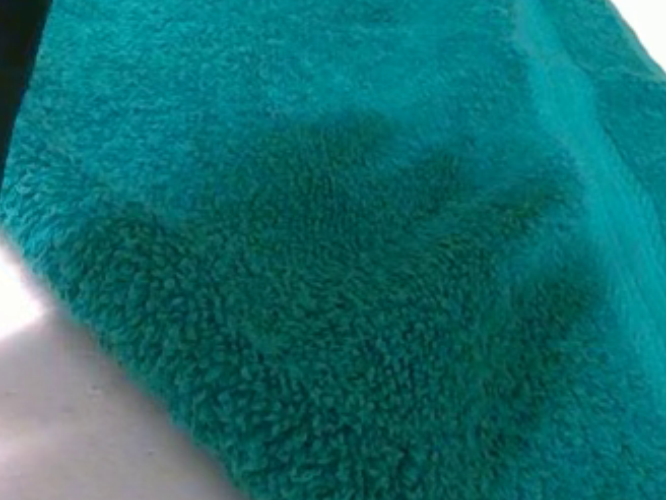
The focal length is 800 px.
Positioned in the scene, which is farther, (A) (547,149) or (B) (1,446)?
(A) (547,149)

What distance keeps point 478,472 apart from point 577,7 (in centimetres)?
26.4

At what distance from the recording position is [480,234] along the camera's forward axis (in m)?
0.204

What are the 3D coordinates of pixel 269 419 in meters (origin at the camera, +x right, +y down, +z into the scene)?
(-0.011, 0.030, 0.143)

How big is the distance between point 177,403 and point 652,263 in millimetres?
166

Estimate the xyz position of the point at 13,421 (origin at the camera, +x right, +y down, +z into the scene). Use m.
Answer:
(-0.052, 0.028, 0.135)

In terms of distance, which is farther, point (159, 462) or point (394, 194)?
point (394, 194)

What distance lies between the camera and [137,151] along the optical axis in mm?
177

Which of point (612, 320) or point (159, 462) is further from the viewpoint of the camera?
point (612, 320)

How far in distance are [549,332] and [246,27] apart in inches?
4.72

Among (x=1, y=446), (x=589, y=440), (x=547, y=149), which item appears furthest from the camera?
(x=547, y=149)

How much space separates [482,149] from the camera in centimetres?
23.9

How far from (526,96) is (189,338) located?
16.8cm

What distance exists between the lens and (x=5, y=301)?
0.146m

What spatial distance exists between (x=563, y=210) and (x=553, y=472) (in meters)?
0.085

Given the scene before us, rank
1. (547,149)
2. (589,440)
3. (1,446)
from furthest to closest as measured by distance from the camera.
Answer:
(547,149), (589,440), (1,446)

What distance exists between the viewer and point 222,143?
19.1cm

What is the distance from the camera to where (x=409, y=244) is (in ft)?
0.637

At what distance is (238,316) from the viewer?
0.507 feet

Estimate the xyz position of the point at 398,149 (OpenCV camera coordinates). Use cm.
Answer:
(1.9, -2.8, 22.2)

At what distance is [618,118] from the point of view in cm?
30.5

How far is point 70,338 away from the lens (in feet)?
0.478

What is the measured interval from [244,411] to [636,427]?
0.102 meters
